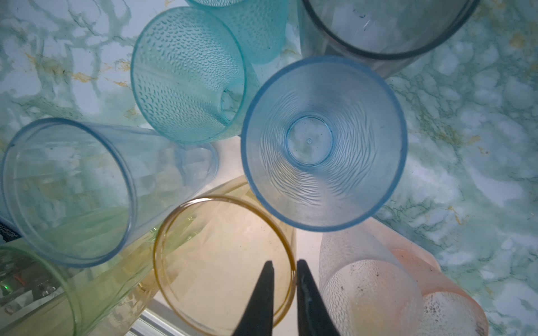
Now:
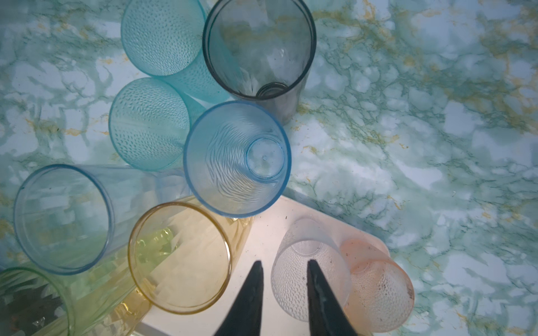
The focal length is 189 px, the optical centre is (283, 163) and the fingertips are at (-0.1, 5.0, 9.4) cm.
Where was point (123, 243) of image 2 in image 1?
[146, 231]
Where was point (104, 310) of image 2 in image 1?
[117, 299]
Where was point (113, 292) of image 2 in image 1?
[127, 276]
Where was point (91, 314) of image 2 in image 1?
[101, 303]
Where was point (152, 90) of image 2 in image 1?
[191, 30]
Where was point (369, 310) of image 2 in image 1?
out of view
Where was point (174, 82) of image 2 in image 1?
[227, 19]
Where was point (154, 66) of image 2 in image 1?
out of view
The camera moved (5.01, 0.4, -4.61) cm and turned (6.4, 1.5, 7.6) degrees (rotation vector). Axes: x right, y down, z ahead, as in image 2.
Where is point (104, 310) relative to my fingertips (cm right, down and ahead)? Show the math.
In image 1: (117, 299)
Lens distortion: small
With the camera's turn undone = (117, 299) rotated by (-6.4, -1.5, -7.6) degrees = (114, 363)
Parallax in y = 363 - 310 = 53 px
Pixels from centre = 363 - 163 = 200 px
Depth = (focal length × move down - pixels from centre × move ahead) / parallax = (189 × 0.4 - 200 × (-4.61)) / 53 = (75.6 - (-922)) / 53 = 997.6 / 53 = 18.8 cm
Right of the camera ≈ -18.0 cm
Down from the camera ≈ 13.8 cm
From the fingertips = (right, down, depth) - fingertips = (-18.0, 13.8, 18.8) - (-0.1, 5.0, 9.4) = (-17.9, 8.8, 9.4) cm
Between the fingers? no
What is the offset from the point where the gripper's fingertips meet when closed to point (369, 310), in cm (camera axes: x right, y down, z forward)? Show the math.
In image 1: out of view, so can't triangulate
Estimated depth ≈ 19.6 cm
Right of the camera ≈ 8.8 cm
Down from the camera ≈ 14.4 cm
From the fingertips = (right, down, depth) - fingertips = (8.8, 14.4, 19.6) - (-0.1, 5.0, 9.4) = (8.9, 9.4, 10.2) cm
Between the fingers? no
